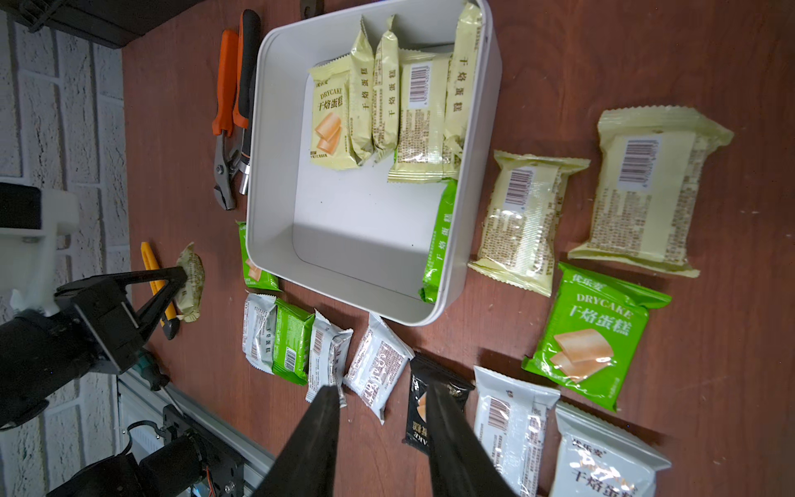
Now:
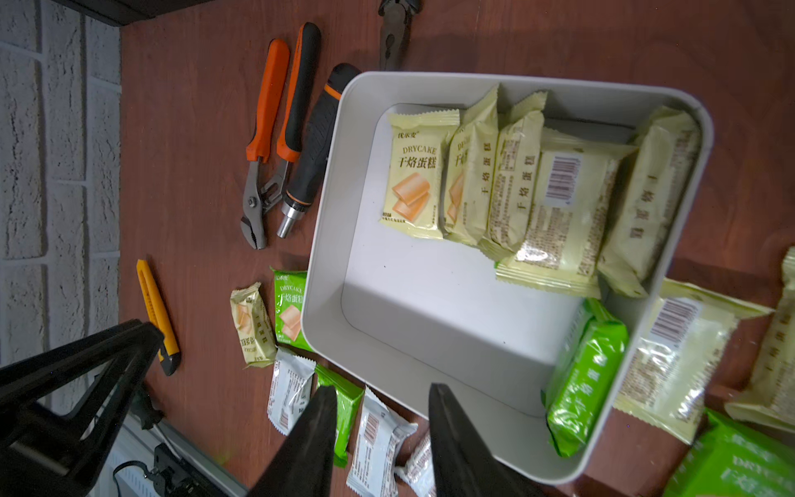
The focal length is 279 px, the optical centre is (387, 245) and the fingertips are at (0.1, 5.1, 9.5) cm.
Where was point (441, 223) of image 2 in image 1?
[352, 151]
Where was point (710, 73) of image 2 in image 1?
out of view
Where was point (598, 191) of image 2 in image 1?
[444, 88]
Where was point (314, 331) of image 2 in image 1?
[263, 261]
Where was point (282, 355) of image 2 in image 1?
[250, 296]
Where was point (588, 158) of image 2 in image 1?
[435, 64]
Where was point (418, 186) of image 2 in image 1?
[333, 123]
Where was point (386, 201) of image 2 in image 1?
[312, 141]
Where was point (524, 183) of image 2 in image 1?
[391, 93]
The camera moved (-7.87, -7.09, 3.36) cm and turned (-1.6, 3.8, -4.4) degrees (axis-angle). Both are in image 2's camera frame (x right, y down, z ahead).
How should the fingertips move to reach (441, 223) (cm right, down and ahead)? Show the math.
Same point in image 1: (352, 151)
Lens distortion: small
With the camera's turn undone = (352, 151) rotated by (1.6, -3.8, 4.4) degrees = (340, 138)
Parallax in x = 340 − 441 = -101 px
Pixels from centre = 340 − 387 = -47 px
Depth = (focal length × move right − pixels from centre × move ahead) / parallax = (279 × (-7.87) − (-47) × 3.36) / (-101) = (-2195.73 − (-157.92)) / (-101) = -2037.81 / (-101) = 20.2 cm
Right of the camera = (x − centre x) × depth / focal length = (441 − 387) × 20.2 / 279 = 3.9 cm
Down from the camera = (y − centre y) × depth / focal length = (223 − 245) × 20.2 / 279 = -1.6 cm
From the fingertips = (right, down, depth) − fingertips = (3.9, -1.6, 20.2) − (0.1, 5.1, 9.5) = (3.8, -6.7, 10.7) cm
Between the fingers? no
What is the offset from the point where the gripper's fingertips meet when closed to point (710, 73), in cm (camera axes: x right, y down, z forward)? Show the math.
Same point in image 1: out of view, so can't triangulate
Depth by eye ≈ 15.1 cm
Right of the camera ≈ 17.6 cm
Down from the camera ≈ -8.7 cm
From the fingertips = (right, down, depth) − fingertips = (17.6, -8.7, 15.1) − (0.1, 5.1, 9.5) = (17.5, -13.8, 5.6) cm
Between the fingers? no
